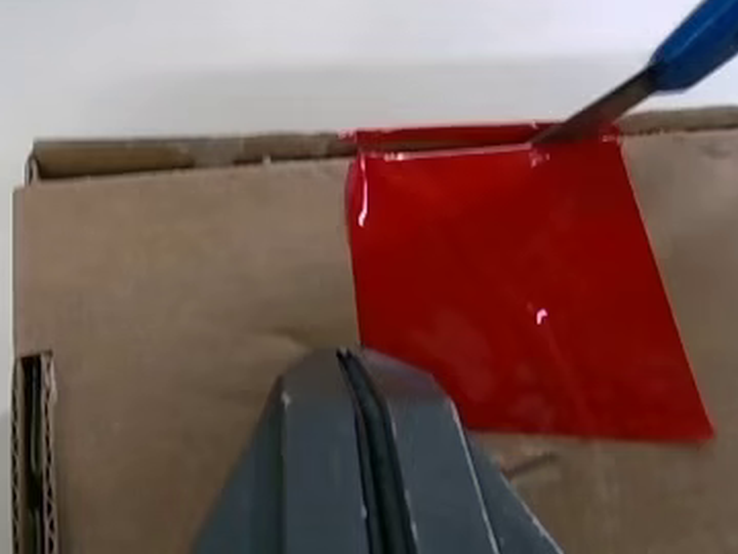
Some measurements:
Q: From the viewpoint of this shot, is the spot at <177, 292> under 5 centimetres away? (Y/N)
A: N
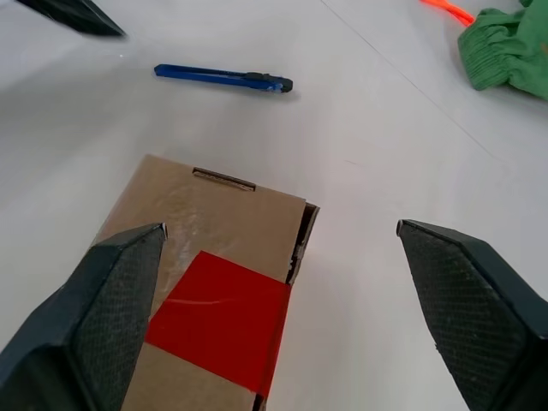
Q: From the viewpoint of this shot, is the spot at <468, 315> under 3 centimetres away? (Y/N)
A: N
